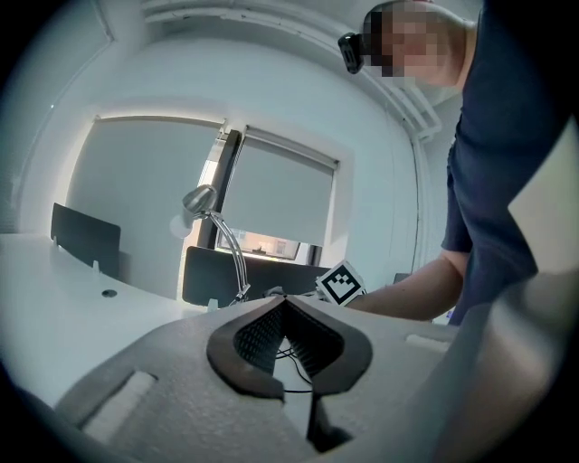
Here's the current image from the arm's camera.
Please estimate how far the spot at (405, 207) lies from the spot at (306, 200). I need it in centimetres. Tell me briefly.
Just about 99.2 cm.

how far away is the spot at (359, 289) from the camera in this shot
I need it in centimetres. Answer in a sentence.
It's 20.6 cm away.

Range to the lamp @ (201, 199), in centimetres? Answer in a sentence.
That's 22.1 cm.

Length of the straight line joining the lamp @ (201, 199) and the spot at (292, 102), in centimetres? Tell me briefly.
Roughly 95.4 cm in a straight line.

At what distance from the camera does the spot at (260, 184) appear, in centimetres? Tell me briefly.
Roughly 80.6 cm from the viewpoint.

